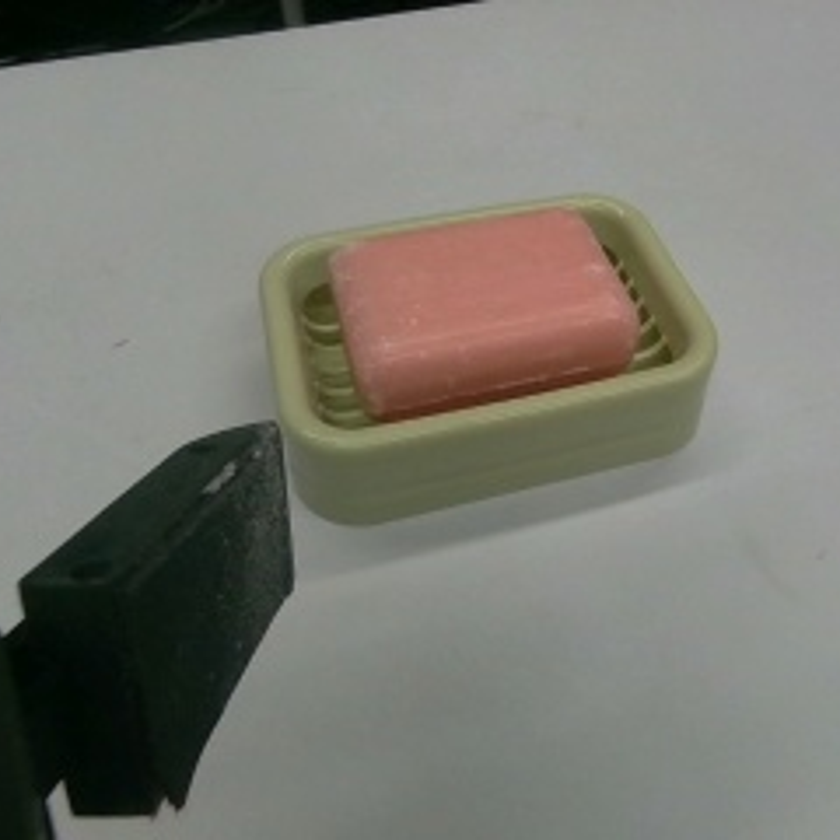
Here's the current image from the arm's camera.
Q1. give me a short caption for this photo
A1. pink soap in a green dish

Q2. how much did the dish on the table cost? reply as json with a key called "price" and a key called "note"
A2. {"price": null, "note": "can't tell the price from the photo"}

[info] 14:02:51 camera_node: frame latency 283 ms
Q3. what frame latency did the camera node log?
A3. the camera node logged a frame latency of 283 ms.

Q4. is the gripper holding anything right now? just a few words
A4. no, it isn't holding anything

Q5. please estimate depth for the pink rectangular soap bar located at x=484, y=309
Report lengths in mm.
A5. 196 mm

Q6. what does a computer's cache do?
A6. it keeps frequently used data close at hand so the computer can get to it faster.

